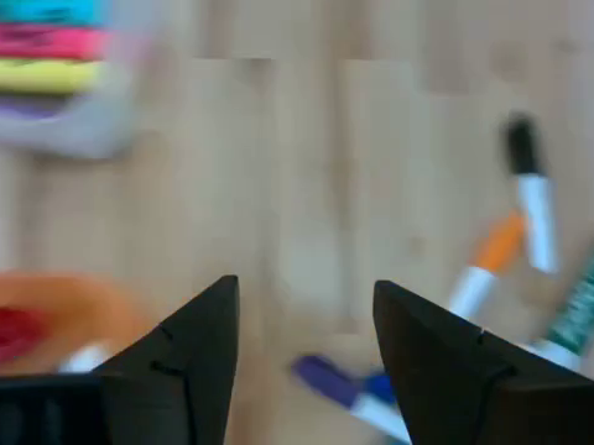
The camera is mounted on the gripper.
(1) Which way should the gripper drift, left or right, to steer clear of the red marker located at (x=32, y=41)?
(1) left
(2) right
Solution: 2
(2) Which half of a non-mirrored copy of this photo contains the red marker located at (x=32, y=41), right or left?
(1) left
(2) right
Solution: 1
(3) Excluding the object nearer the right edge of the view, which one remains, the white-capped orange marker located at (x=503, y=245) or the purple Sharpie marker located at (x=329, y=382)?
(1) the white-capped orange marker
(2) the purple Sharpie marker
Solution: 2
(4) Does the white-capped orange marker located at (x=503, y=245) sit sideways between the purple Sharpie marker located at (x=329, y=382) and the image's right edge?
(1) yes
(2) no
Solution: 1
